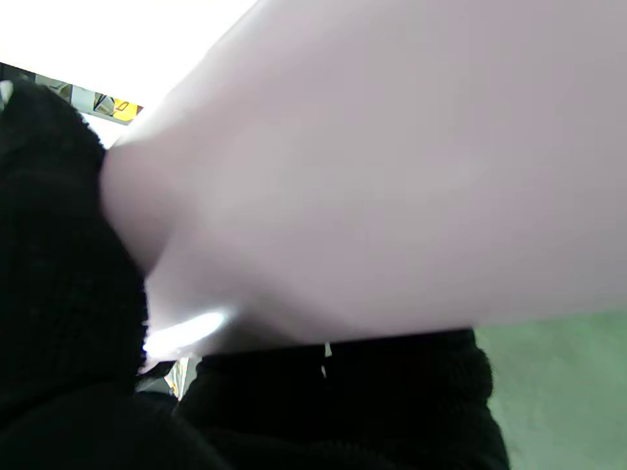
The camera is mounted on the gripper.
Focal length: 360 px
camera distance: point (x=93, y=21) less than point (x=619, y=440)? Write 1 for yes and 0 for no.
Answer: 1
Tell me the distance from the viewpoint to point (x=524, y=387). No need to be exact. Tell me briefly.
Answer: Maybe 526 mm.
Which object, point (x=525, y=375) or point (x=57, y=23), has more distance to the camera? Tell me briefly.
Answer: Probably point (x=525, y=375).
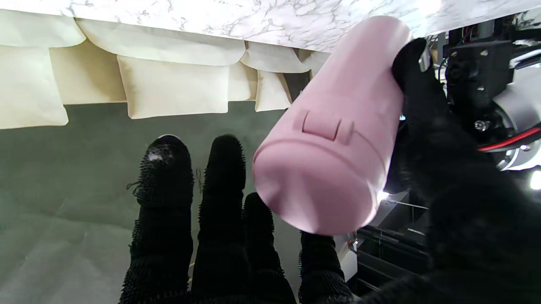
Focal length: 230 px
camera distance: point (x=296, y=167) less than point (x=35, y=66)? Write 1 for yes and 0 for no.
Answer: 1
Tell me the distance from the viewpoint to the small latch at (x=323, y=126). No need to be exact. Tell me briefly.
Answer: Maybe 92 mm.
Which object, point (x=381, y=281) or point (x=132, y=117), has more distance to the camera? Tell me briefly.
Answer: Probably point (x=381, y=281).
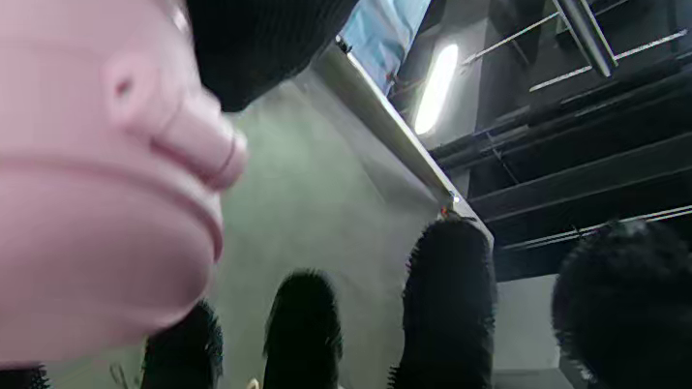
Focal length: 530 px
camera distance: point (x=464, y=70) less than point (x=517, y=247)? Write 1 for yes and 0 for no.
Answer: 0
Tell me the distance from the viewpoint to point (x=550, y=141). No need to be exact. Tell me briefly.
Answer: Maybe 3371 mm.
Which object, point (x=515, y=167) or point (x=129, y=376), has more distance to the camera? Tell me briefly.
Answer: Probably point (x=515, y=167).
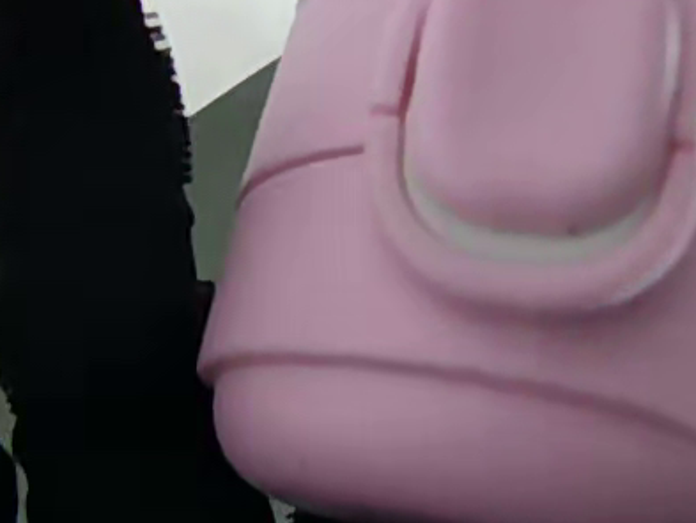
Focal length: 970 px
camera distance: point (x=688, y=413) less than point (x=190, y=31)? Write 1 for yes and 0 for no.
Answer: 1
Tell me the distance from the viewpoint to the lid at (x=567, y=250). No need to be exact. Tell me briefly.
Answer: Maybe 78 mm.
